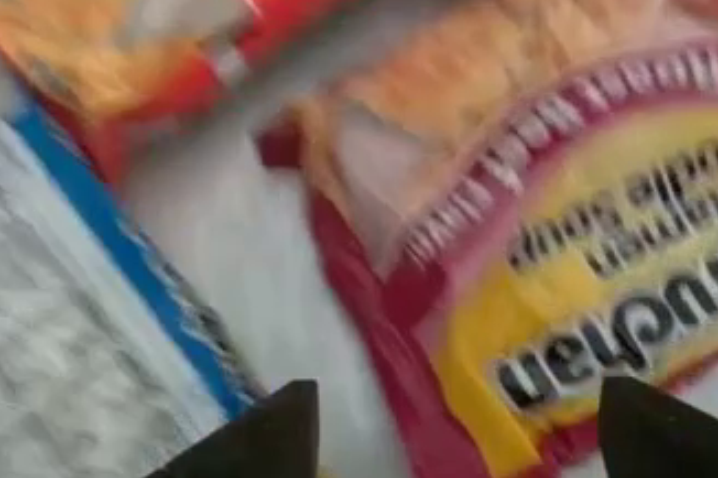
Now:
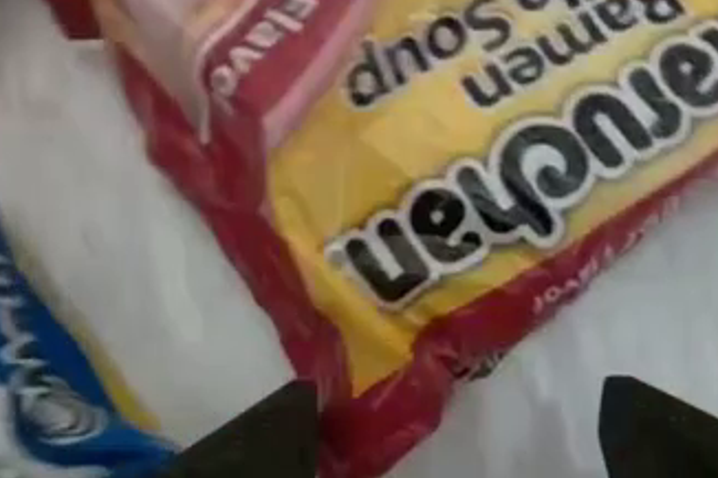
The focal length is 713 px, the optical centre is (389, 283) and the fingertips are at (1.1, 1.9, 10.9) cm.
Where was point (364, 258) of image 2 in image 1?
[508, 378]
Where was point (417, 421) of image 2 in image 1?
out of view
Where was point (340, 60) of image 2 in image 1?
[503, 234]
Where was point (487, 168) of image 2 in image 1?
[602, 321]
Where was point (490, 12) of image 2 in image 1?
[608, 206]
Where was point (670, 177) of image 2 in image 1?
out of view
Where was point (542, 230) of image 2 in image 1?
[638, 367]
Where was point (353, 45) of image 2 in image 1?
[512, 224]
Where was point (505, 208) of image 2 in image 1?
[612, 350]
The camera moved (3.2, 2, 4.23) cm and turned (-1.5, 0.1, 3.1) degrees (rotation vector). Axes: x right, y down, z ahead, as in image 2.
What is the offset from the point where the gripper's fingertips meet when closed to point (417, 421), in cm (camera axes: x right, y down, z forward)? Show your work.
In image 1: out of view, so can't triangulate
Estimated depth: about 10.8 cm
Right of the camera = (x - centre x) * depth / focal length = (417 - 389) * 10.8 / 713 = 0.4 cm
Down from the camera = (y - centre y) * depth / focal length = (421 - 283) * 10.8 / 713 = 2.1 cm
Offset = (right, down, depth) - fingertips = (0.4, 2.1, 10.8) - (1.1, 1.9, 10.9) = (-0.7, 0.2, -0.1) cm
Between the fingers? yes
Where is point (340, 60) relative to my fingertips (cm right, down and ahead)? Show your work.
In image 1: (503, 234)
Lens distortion: small
Corrected for the turn = (503, 234) rotated by (1.5, -0.1, -3.1) degrees = (499, 209)
Shift in x = 499 - 340 = 159 px
Pixels from centre = 499 - 389 = 110 px
Depth = (focal length * move right - pixels from centre * move ahead) / shift = (713 * 3.2 - 110 * 4.23) / 159 = (2281.6 - 465.3) / 159 = 1816.3 / 159 = 11.4 cm
Right of the camera = (x - centre x) * depth / focal length = (340 - 389) * 11.4 / 713 = -0.8 cm
Down from the camera = (y - centre y) * depth / focal length = (60 - 283) * 11.4 / 713 = -3.6 cm
Offset = (right, down, depth) - fingertips = (-0.8, -3.6, 11.4) - (1.1, 1.9, 10.9) = (-1.9, -5.5, 0.5) cm
Between the fingers? no
